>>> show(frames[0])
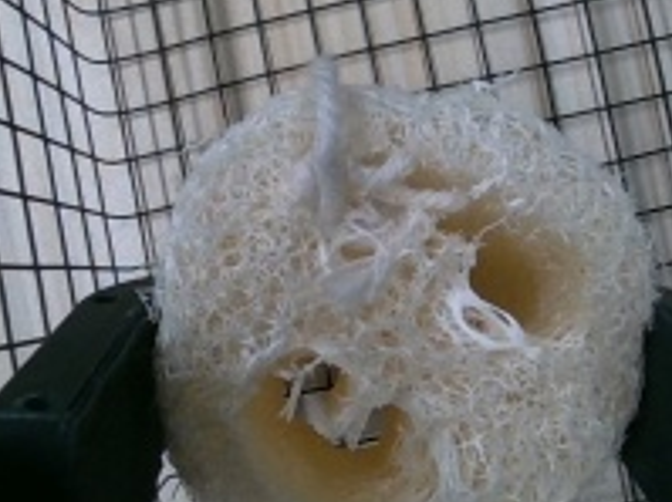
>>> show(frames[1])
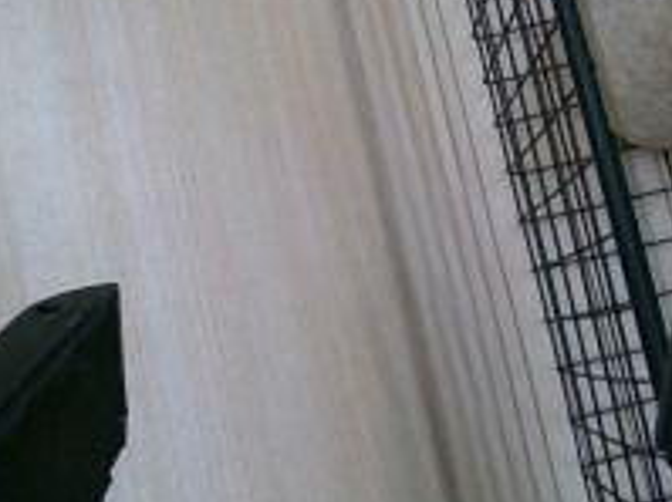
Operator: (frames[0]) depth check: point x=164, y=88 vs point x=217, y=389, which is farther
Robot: Point x=164, y=88, I'd say.
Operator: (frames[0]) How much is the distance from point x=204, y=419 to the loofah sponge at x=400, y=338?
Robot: Looks like 2.1 centimeters.
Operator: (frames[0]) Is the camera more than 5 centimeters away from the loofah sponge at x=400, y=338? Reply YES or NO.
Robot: YES
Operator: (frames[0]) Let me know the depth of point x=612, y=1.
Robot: Maybe 17.6 centimeters.
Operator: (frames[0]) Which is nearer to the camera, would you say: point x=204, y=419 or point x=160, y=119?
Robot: It looks like point x=204, y=419 is nearer.
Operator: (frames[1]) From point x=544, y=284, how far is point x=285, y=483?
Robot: ~8.7 centimeters
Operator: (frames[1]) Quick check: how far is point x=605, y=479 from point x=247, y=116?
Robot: Roughly 13.7 centimeters in a straight line.
